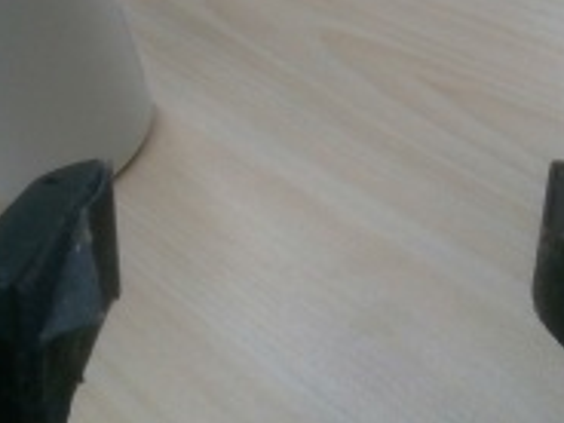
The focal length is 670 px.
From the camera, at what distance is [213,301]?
19.2 cm

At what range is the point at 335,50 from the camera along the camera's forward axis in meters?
0.248

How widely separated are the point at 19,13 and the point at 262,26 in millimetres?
116

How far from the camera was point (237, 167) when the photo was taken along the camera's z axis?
221mm

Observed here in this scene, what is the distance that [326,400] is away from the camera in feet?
0.564

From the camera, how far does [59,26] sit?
0.177 m

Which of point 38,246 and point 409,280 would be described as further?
point 409,280

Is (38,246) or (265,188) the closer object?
(38,246)

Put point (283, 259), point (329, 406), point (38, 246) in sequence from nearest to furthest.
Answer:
1. point (38, 246)
2. point (329, 406)
3. point (283, 259)

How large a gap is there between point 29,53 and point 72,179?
0.327 feet

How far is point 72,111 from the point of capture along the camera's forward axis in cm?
19.9

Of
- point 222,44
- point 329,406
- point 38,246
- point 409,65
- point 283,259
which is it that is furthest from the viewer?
point 222,44

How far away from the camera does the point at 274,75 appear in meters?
0.244

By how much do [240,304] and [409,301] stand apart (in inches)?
1.83

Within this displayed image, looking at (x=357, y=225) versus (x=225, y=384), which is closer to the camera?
(x=225, y=384)

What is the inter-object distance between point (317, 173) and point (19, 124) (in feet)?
0.301

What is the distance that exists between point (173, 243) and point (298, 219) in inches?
1.55

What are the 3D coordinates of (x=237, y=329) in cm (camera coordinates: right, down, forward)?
(-1.2, 3.2, 18.6)

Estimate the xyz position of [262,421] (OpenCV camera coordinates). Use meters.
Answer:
(-0.005, 0.052, 0.171)

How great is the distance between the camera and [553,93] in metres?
0.220

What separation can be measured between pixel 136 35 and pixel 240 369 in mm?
154

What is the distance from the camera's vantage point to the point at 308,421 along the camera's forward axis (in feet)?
0.555

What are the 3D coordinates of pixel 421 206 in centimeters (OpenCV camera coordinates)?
(4.2, -0.2, 20.2)
